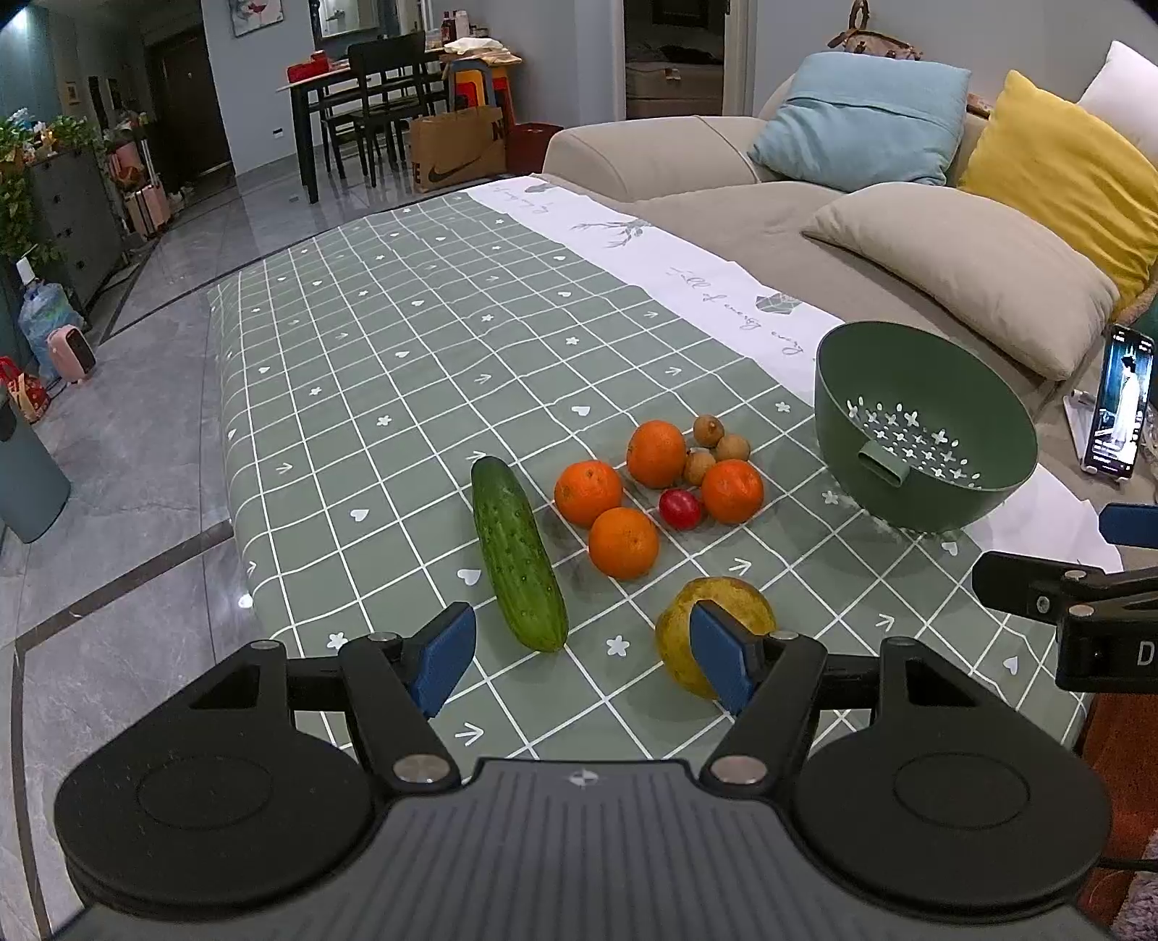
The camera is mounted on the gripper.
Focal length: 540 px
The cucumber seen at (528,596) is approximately 4 centimetres in width.
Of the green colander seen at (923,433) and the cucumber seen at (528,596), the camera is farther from the green colander.
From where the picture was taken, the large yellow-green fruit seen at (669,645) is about 27 centimetres away.
